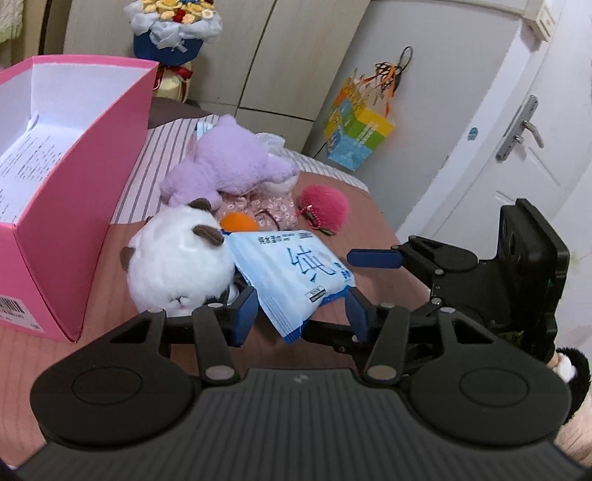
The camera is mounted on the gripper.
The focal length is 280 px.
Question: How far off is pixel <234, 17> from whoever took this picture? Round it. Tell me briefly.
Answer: Pixel <234, 17> sits about 70 centimeters away.

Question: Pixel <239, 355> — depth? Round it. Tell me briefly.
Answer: The depth is 18 centimeters.

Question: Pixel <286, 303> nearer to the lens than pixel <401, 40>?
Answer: yes

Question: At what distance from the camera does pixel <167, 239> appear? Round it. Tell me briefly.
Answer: Roughly 14 centimeters.

